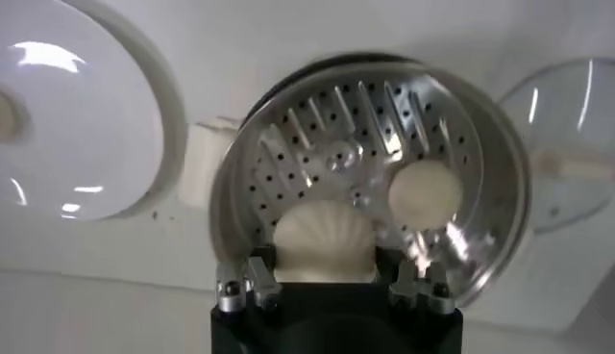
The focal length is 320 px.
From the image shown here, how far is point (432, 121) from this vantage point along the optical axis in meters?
0.331

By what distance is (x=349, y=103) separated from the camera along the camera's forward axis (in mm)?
319

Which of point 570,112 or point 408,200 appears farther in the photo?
point 570,112

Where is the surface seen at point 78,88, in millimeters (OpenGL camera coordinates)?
(-322, 125, -432)

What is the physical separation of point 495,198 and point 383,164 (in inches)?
4.86

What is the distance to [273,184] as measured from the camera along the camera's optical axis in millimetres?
357

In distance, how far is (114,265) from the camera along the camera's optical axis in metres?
0.571

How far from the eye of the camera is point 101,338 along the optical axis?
1.579 feet

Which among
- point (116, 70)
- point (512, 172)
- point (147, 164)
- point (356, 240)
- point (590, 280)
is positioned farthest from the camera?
point (590, 280)

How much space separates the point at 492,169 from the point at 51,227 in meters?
0.673

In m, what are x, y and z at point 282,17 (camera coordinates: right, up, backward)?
(-0.037, 0.210, -0.410)

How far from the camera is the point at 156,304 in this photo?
557 millimetres

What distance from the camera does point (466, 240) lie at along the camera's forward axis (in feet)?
1.221

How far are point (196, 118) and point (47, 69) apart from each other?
0.200 m

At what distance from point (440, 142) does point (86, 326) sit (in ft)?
1.932

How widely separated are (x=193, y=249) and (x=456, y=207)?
1.456ft

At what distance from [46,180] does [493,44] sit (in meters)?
0.697

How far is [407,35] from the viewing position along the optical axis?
42.7cm

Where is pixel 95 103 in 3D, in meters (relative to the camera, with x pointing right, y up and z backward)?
(-0.305, 0.106, -0.441)

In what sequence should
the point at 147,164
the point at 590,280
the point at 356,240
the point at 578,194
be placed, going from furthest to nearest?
the point at 590,280, the point at 578,194, the point at 147,164, the point at 356,240

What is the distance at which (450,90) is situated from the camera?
11.99 inches

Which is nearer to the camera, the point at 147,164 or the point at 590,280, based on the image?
the point at 147,164

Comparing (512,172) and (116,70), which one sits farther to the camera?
(116,70)
